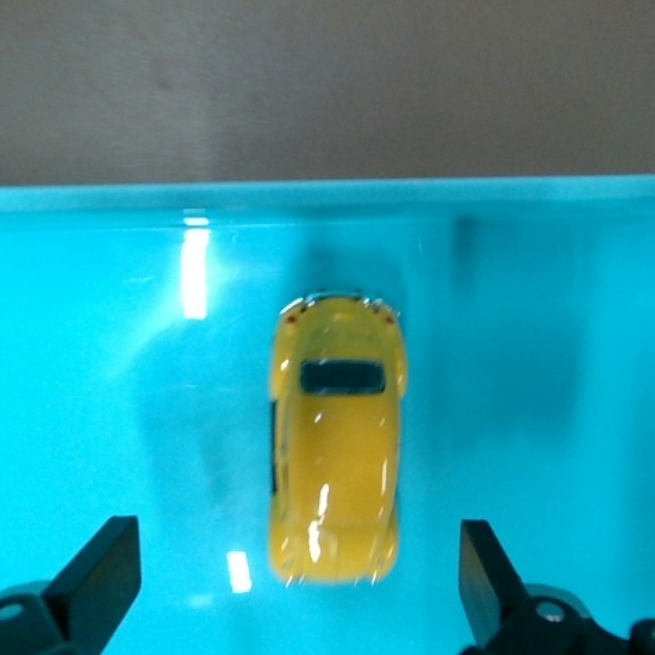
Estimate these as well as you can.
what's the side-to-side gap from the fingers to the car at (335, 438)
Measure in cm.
1.0 cm right
